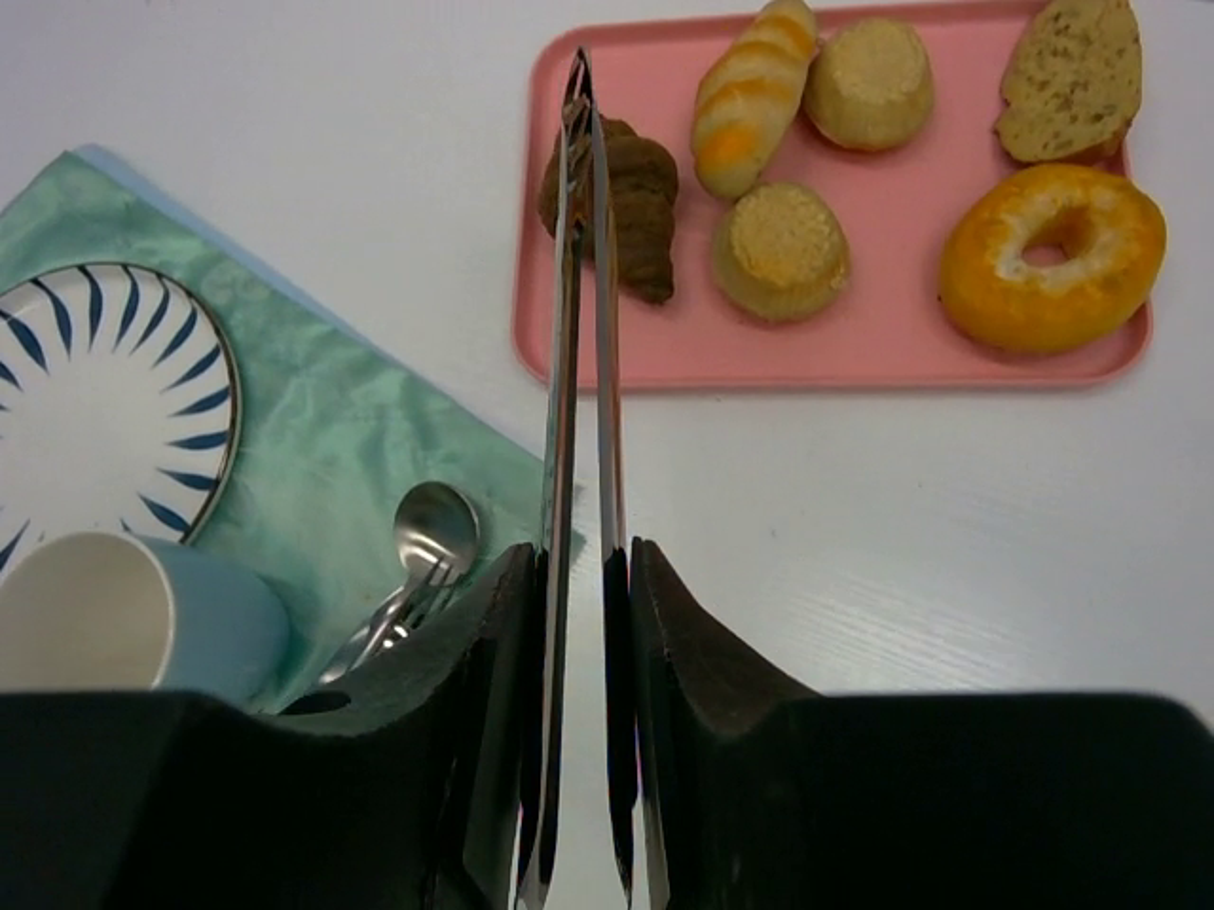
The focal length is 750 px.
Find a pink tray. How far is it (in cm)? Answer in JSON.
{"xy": [892, 332], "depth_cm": 36.5}
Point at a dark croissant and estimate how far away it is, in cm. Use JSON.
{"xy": [636, 200], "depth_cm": 35.6}
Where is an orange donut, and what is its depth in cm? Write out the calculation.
Position in the image: (1053, 232)
Edges: (973, 340), (1132, 182)
Size in pixels = √((1132 - 973)² + (340 - 182)²) = 224 px
Actual size ≈ 9.8 cm
Distance = focal length · actual size / size in pixels = 750 · 9.8 / 224 = 32.8 cm
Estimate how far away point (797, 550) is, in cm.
34.6
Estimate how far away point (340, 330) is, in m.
0.40
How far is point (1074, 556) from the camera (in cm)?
33.0
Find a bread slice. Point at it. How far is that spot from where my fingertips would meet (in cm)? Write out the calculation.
Where the fingertips would meet: at (584, 557), depth ≈ 14.9 cm
Bread slice: at (1072, 76), depth ≈ 35.9 cm
Ahead = object depth - fingertip depth = 35.9 - 14.9 = 21.0 cm
Right of the fingertips ≈ 22.9 cm
Down from the fingertips ≈ -20.5 cm
Total distance = √(ahead² + right² + down²) = √(21.0² + 22.9² + (-20.5)²) = 37.2 cm
